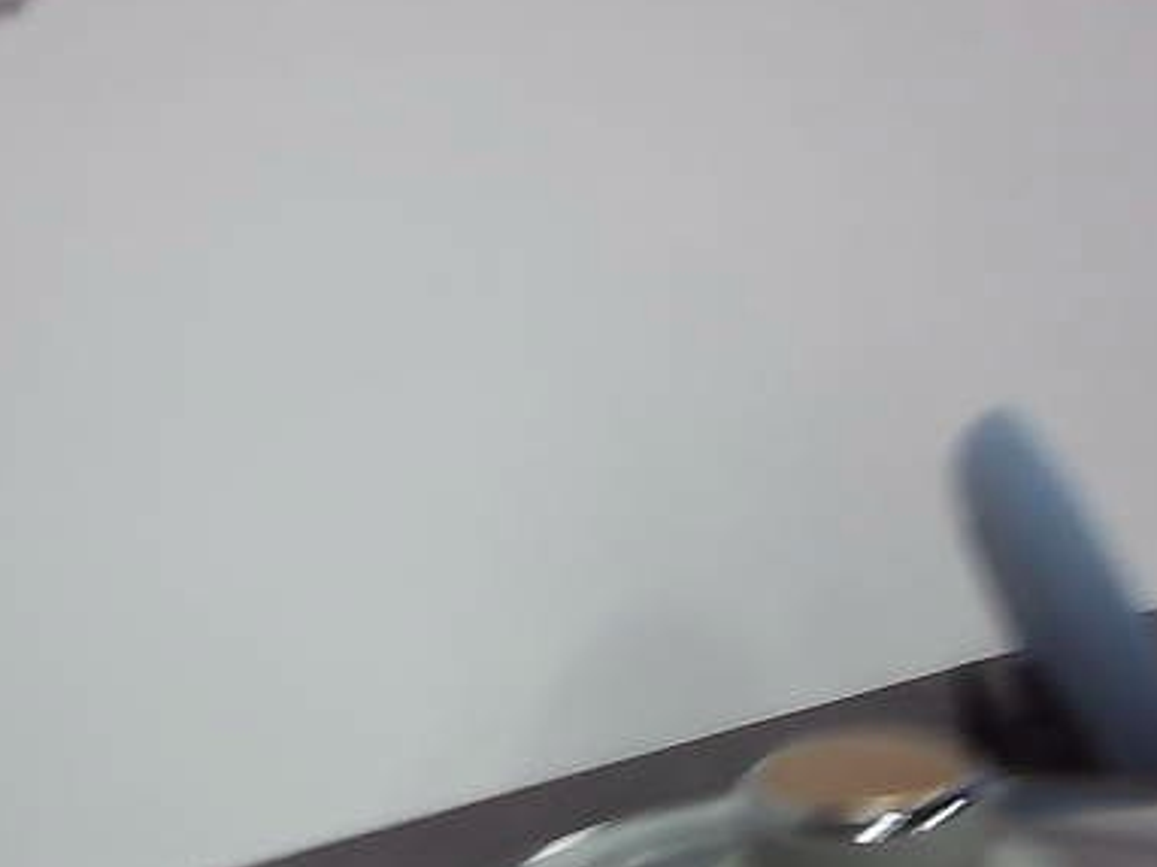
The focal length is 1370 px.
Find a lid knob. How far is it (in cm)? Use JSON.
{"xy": [867, 807], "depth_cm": 26.1}
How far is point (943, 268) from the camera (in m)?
0.83
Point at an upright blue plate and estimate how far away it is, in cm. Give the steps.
Location: (1067, 598)
Edges: (1014, 647), (1127, 582)
Apparent size = √((1127 - 1014)² + (647 - 582)²) = 130 px
Real size ≈ 4.8 cm
Distance from the camera = focal length × real size / apparent size = 1370 × 4.8 / 130 = 50.6 cm
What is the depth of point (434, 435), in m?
0.78
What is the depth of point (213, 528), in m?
0.76
